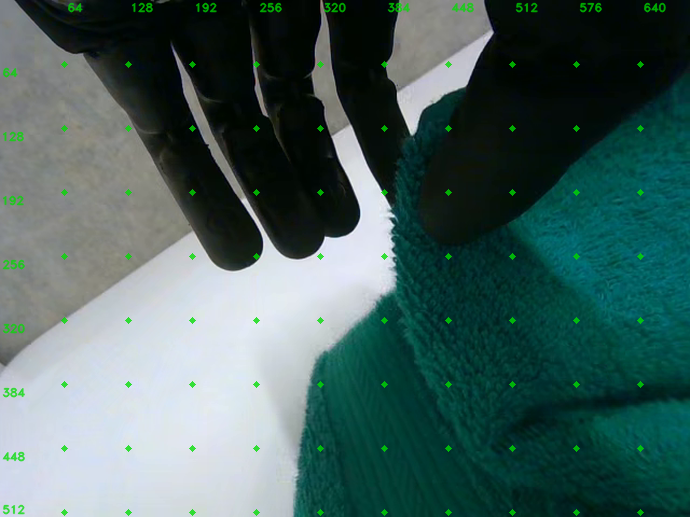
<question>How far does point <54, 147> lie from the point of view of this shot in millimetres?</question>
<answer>568 millimetres.</answer>
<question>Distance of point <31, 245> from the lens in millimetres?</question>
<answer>594 millimetres.</answer>
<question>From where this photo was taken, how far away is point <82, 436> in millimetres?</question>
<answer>340 millimetres.</answer>
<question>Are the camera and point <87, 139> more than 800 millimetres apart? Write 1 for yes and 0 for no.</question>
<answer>0</answer>
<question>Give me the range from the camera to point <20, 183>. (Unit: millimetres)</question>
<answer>565 millimetres.</answer>
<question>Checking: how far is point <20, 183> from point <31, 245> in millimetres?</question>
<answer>88 millimetres.</answer>
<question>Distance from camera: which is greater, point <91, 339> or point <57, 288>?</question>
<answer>Point <57, 288>.</answer>
